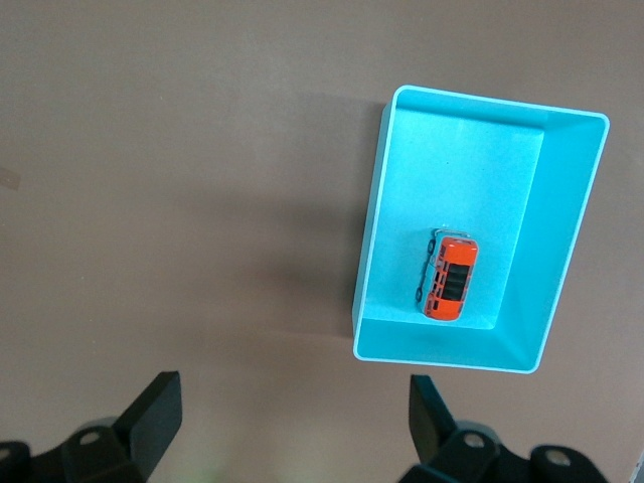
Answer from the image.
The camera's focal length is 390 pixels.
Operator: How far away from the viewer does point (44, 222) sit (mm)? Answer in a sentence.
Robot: The z-distance from the camera to point (44, 222) is 516 mm.
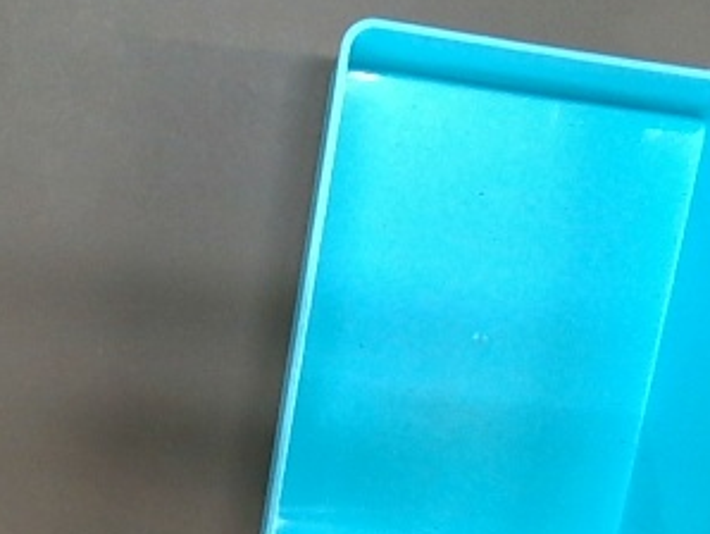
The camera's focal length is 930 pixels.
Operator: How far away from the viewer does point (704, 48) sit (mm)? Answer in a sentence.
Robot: The z-distance from the camera to point (704, 48) is 559 mm.
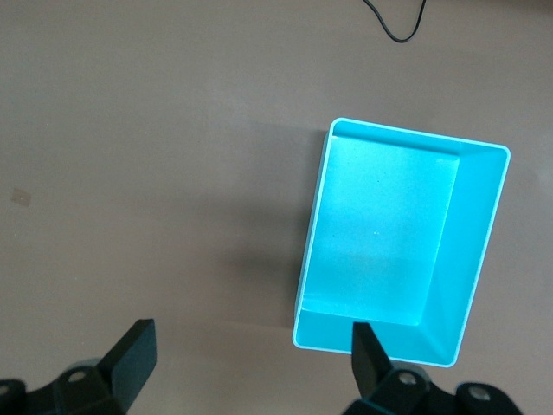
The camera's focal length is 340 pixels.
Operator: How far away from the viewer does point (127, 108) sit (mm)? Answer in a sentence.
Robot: The z-distance from the camera to point (127, 108) is 517 mm.
